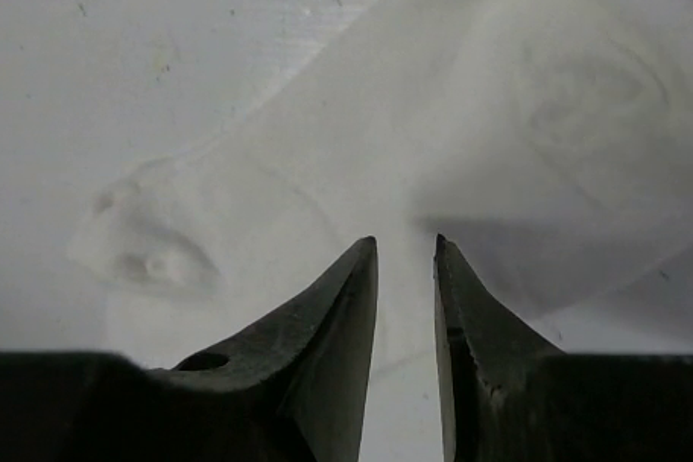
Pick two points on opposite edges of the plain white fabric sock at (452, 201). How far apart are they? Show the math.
Actual span ~ 8.7 cm
Endpoints: (347, 31), (516, 305)
Span in the image = sqrt((516 - 347)**2 + (305 - 31)**2) = 322 px
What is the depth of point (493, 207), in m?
0.158
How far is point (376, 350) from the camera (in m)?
0.191
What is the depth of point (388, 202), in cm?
17.0
